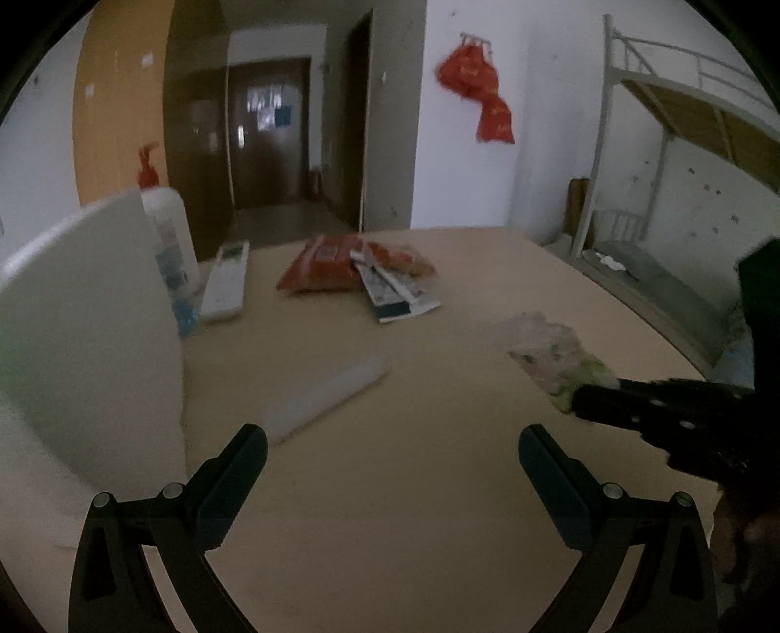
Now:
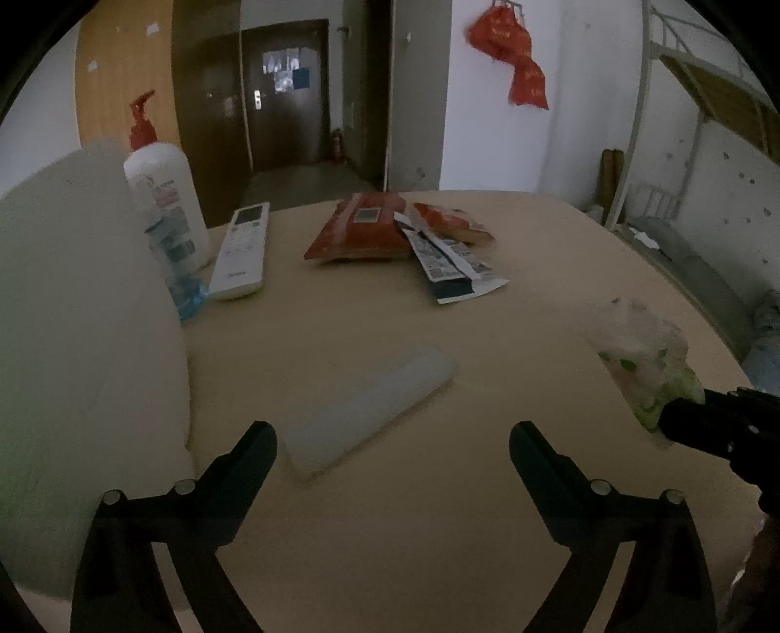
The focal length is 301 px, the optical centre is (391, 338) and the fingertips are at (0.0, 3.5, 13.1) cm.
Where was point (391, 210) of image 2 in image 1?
[348, 249]
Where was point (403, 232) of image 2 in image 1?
[356, 267]
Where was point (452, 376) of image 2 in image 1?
[385, 375]
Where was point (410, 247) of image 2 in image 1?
[361, 279]
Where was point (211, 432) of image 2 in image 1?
[200, 426]
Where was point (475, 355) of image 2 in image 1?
[405, 360]
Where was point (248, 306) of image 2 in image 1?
[231, 327]
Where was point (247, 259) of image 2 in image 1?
[231, 288]
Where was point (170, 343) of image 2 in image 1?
[170, 351]
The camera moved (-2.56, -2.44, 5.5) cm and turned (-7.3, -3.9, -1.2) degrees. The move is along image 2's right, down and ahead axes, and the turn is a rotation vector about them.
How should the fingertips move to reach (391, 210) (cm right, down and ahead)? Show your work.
Same point in image 1: (348, 249)
Lens distortion: too large to triangulate
Depth ≈ 27.1 cm
Right of the camera ≈ 0.1 cm
Down from the camera ≈ -12.4 cm
From the fingertips = (right, down, depth) - fingertips = (0.1, -12.4, 27.1) - (0.0, 3.5, 13.1) = (0.1, -15.9, 14.0) cm
Between the fingers? no
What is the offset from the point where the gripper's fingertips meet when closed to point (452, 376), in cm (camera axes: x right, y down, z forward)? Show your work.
Same point in image 1: (385, 375)
Lens distortion: small
Without the rotation = (385, 375) rotated by (7.3, 3.9, 1.2) degrees = (405, 337)
Shift in x = 405 - 452 = -47 px
Pixels from centre = 405 - 391 = 14 px
Depth = (focal length * move right - pixels from centre * move ahead) / shift = (301 * (-2.56) - 14 * 5.5) / (-47) = (-770.56 - 77) / (-47) = -847.56 / (-47) = 18.0 cm
Right of the camera ≈ 3.8 cm
Down from the camera ≈ 2.3 cm
From the fingertips = (right, down, depth) - fingertips = (3.8, 2.3, 18.0) - (0.0, 3.5, 13.1) = (3.8, -1.2, 4.9) cm
Between the fingers? no
